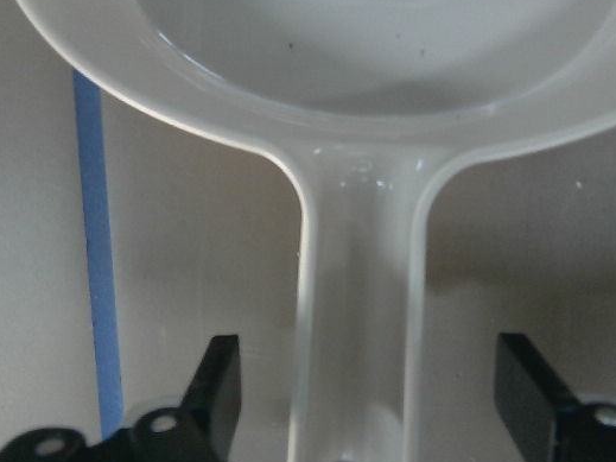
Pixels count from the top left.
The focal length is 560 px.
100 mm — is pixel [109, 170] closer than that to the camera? No
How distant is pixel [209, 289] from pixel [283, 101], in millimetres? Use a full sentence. Measured point to point, pixel [283, 101] and pixel [209, 289] are 75 mm apart.
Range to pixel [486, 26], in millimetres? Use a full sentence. Pixel [486, 26] appears at a camera distance of 185 mm.
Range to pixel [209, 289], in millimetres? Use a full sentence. The camera is separated from pixel [209, 289] by 211 mm.
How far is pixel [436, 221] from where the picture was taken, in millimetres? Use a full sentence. The depth at pixel [436, 221] is 199 mm.
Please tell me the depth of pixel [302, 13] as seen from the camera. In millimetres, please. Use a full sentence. The distance between the lens and pixel [302, 13] is 190 mm.
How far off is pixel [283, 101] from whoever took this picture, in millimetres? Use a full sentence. The image puts pixel [283, 101] at a depth of 196 mm.
